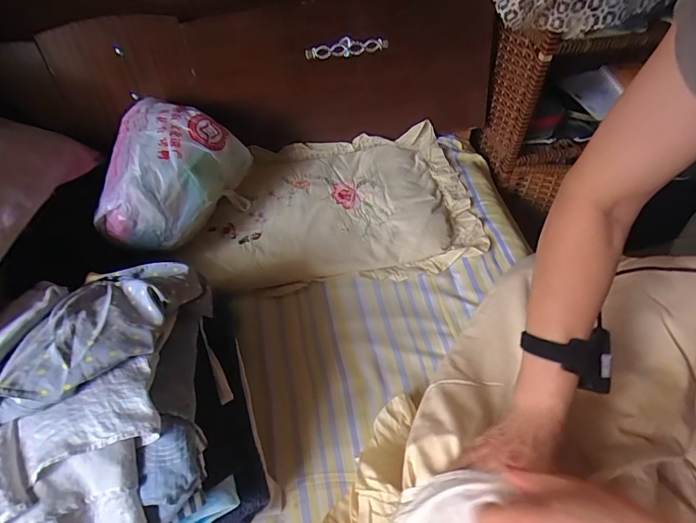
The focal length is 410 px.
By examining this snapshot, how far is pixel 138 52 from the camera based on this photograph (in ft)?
2.51

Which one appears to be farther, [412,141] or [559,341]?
[412,141]

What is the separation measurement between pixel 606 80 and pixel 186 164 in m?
0.96

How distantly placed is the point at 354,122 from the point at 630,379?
801 mm

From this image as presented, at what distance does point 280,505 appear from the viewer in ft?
1.79

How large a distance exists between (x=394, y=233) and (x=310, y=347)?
10.86 inches

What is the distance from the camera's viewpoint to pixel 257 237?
0.79 m

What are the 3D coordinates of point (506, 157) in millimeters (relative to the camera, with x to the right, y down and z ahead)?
(351, -231, 909)

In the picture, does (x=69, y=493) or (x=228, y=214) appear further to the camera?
(x=228, y=214)

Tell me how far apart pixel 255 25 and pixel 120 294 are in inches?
19.70

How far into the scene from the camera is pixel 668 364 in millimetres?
487

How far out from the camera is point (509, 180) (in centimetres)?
93.9

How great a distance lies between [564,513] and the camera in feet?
0.94

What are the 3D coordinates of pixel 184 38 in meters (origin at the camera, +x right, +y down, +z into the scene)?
(-0.286, -0.391, 0.717)

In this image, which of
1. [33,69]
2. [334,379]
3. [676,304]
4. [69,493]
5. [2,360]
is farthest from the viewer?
[33,69]

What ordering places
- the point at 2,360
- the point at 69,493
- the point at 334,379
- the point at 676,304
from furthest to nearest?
the point at 334,379 > the point at 676,304 > the point at 2,360 > the point at 69,493

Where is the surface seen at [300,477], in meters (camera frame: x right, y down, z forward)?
(-0.066, 0.299, 0.567)

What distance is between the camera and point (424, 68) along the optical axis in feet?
3.27

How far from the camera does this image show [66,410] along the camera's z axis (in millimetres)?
418

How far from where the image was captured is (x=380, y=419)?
1.947 ft

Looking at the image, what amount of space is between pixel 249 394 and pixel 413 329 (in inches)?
11.19

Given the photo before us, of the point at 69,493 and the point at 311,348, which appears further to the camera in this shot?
the point at 311,348

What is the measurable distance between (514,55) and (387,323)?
23.39 inches
